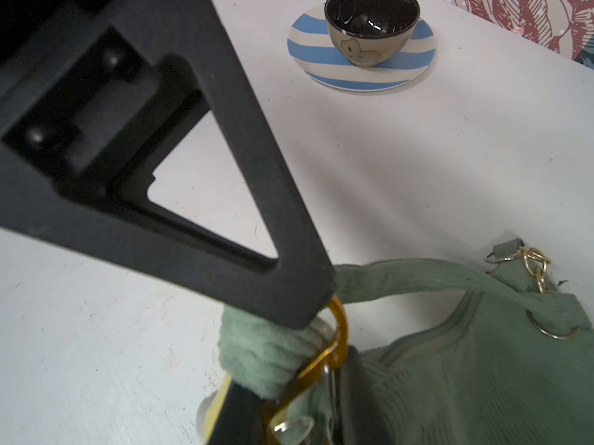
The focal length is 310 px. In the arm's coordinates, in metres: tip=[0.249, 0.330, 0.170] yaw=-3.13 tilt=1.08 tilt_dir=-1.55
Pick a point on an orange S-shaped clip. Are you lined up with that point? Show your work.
Orange S-shaped clip: pixel (332, 356)
Where the gripper would land if it went straight down: (300, 364)
Offset right in the image ≈ 0.009 m
Offset up in the image ≈ 0.000 m
Image right, in the arm's axes = (cos(yaw), sin(yaw)) = (cos(-3.13), sin(-3.13)) = (-1.000, -0.012)
Image up, in the arm's axes = (-sin(yaw), cos(yaw)) = (0.012, -1.000)
Move = offset right × image right + offset up × image up = 0.009 × (-1.000, -0.012) + 0.000 × (0.012, -1.000) = (-0.009, 0.000) m
Target = tip + move = (0.249, 0.330) + (-0.009, 0.000) = (0.240, 0.330) m
Distance to move = √((-0.009)² + 0.000²) = 0.009 m
Lined up (within 0.02 m)? 0.009 < 0.02, so yes
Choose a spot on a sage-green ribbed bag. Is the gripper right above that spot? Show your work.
Sage-green ribbed bag: pixel (572, 420)
Where the gripper would land if it went straight down: (300, 364)
Offset right in the image ≈ 0.169 m
Offset up in the image ≈ -0.011 m
Image right, in the arm's axes = (cos(yaw), sin(yaw)) = (cos(-3.13), sin(-3.13)) = (-1.000, -0.012)
Image up, in the arm's axes = (-sin(yaw), cos(yaw)) = (0.012, -1.000)
Move = offset right × image right + offset up × image up = 0.169 × (-1.000, -0.012) + (-0.011) × (0.012, -1.000) = (-0.169, 0.009) m
Target = tip + move = (0.249, 0.330) + (-0.169, 0.009) = (0.080, 0.339) m
Distance to move = √((-0.169)² + 0.009²) = 0.169 m
Lined up (within 0.02 m)? 0.169 ≥ 0.02, so no
